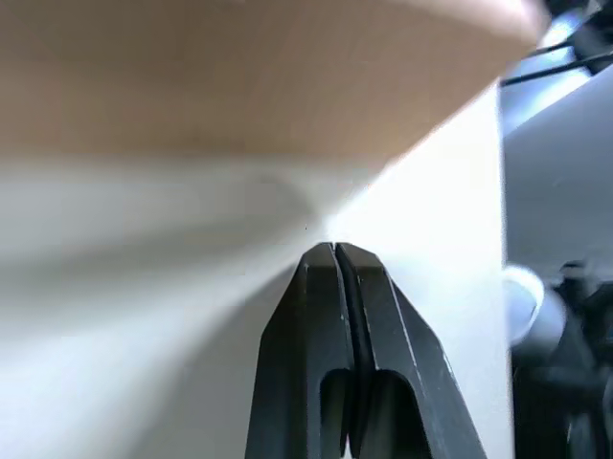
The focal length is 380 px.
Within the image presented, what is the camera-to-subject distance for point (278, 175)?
0.11 metres

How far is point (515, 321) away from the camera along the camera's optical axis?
1.010 feet

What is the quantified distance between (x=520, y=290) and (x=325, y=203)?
0.899ft

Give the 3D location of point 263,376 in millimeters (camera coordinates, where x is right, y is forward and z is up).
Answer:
(-7, 62, -24)

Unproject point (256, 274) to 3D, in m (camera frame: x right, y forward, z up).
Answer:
(-0.012, 0.095, -0.011)

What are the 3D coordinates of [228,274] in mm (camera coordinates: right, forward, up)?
(-19, 92, -11)

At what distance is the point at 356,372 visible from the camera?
64mm

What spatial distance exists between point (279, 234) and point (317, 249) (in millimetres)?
15

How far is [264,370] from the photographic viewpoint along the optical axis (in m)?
0.06

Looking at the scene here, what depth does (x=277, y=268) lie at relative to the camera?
97 mm

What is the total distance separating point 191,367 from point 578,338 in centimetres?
35.4

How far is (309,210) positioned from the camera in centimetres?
11.0

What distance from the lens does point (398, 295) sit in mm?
73

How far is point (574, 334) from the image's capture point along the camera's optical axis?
0.32 metres

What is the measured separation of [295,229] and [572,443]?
0.929ft

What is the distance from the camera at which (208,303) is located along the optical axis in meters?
0.09
